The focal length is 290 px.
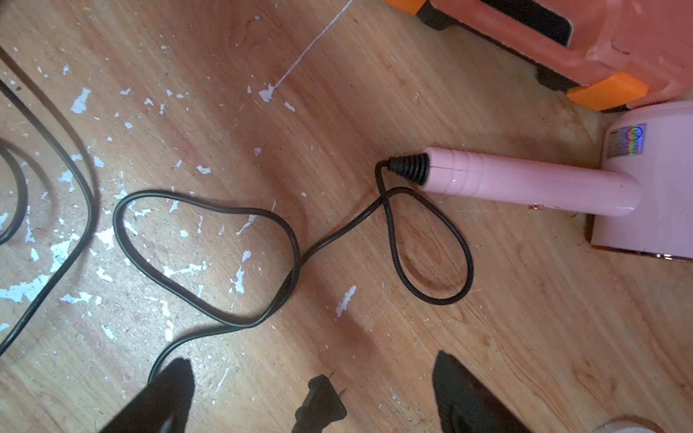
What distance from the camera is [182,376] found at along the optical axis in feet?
0.28

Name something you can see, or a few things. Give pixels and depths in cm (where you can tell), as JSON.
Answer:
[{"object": "plug", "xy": [319, 402], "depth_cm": 24.0}, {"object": "cord", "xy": [92, 204]}, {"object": "pink dryer", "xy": [539, 182], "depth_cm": 24.7}]

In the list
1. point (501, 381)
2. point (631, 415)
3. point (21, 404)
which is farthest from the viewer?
point (631, 415)

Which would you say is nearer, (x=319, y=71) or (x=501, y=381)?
(x=319, y=71)

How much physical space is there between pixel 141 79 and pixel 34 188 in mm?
111

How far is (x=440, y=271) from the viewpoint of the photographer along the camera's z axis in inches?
10.71

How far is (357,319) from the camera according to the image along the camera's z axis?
0.841 ft

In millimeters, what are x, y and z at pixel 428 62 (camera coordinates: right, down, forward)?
(70, -126, 260)

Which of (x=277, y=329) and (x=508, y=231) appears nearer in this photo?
(x=277, y=329)

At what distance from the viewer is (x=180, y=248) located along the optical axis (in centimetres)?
22.0

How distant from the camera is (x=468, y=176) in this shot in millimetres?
236

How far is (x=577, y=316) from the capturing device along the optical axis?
30.5 cm

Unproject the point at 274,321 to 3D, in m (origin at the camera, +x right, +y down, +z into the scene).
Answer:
(-0.061, 0.081, 0.240)

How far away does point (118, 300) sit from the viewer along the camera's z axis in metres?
0.21

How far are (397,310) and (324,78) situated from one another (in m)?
0.20

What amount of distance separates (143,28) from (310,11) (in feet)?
0.44

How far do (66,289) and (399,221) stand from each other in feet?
0.89

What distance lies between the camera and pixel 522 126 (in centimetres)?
28.4
